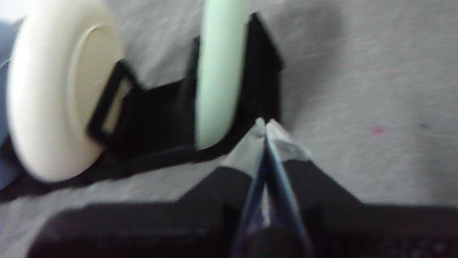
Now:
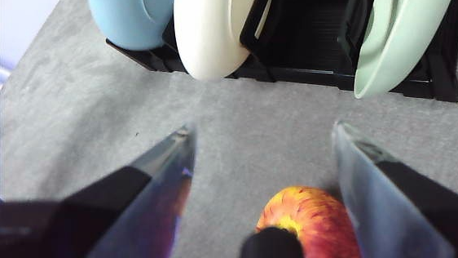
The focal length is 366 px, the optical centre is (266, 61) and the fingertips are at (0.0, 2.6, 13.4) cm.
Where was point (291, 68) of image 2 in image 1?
[145, 154]
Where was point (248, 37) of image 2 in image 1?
[96, 129]
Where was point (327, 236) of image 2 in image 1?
out of view
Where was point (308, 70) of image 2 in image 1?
[161, 152]
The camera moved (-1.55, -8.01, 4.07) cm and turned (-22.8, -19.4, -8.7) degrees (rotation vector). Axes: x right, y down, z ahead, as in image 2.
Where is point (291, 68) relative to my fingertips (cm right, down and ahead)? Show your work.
In image 1: (145, 154)
Lens distortion: small
With the camera's turn undone = (145, 154) rotated by (22.8, 19.4, 8.7) degrees = (274, -5)
Disparity in y = -5 - 68 = -73 px
Pixels from centre = -5 - 61 = -66 px
Depth = (focal length * move down - pixels from centre * move ahead) / disparity = (366 * (-8.01) - (-66) * 4.07) / (-73) = (-2931.66 - (-268.62)) / (-73) = -2663.04 / (-73) = 36.5 cm
Right of the camera = (x - centre x) * depth / focal length = (291 - 266) * 36.5 / 366 = 2.5 cm
Down from the camera = (y - centre y) * depth / focal length = (68 - 61) * 36.5 / 366 = 0.7 cm
From the fingertips = (right, down, depth) - fingertips = (2.5, 0.7, 36.5) - (0.0, 2.6, 13.4) = (2.5, -1.9, 23.1) cm
Between the fingers? no
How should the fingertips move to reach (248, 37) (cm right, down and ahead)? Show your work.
In image 1: (96, 129)
Lens distortion: small
With the camera's turn undone = (96, 129) rotated by (22.8, 19.4, 8.7) degrees = (233, -35)
Disparity in y = -35 - 37 = -72 px
Pixels from centre = -35 - 61 = -96 px
Depth = (focal length * move down - pixels from centre * move ahead) / disparity = (366 * (-8.01) - (-96) * 4.07) / (-72) = (-2931.66 - (-390.72)) / (-72) = -2540.94 / (-72) = 35.3 cm
Right of the camera = (x - centre x) * depth / focal length = (248 - 266) * 35.3 / 366 = -1.7 cm
Down from the camera = (y - centre y) * depth / focal length = (37 - 61) * 35.3 / 366 = -2.3 cm
From the fingertips = (right, down, depth) - fingertips = (-1.7, -2.3, 35.3) - (0.0, 2.6, 13.4) = (-1.7, -4.9, 21.9) cm
Between the fingers? no
